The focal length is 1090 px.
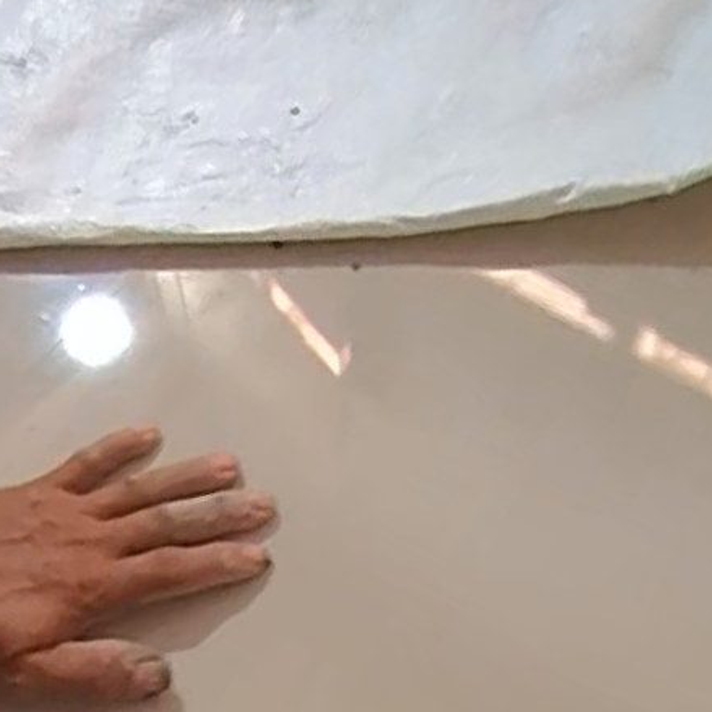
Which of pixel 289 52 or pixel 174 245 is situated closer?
pixel 174 245

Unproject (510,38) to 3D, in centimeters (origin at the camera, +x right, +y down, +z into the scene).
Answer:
(9.5, -19.6, 69.8)

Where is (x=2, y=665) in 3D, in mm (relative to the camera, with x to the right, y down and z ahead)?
(-141, 124, 421)

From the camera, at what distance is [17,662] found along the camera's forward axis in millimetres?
421

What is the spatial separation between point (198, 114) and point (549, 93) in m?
0.200

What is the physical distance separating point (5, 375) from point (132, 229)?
1.909m

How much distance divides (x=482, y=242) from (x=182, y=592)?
248 mm

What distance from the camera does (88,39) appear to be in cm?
67.8

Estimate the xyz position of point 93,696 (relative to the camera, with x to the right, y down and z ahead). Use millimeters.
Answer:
(-107, 138, 428)

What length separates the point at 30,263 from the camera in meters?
0.576

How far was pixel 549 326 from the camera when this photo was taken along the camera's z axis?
2.116 m

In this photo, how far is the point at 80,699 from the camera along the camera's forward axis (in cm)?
42.7

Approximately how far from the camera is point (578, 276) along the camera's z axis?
1.941 m

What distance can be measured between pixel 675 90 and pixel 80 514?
0.403 meters

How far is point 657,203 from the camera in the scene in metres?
0.561

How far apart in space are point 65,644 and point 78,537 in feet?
0.161

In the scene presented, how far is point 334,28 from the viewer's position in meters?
0.682

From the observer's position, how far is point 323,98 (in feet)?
2.135

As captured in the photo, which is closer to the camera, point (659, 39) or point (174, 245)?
point (174, 245)

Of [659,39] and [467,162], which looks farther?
[659,39]

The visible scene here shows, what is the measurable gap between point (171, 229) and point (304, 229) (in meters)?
0.070
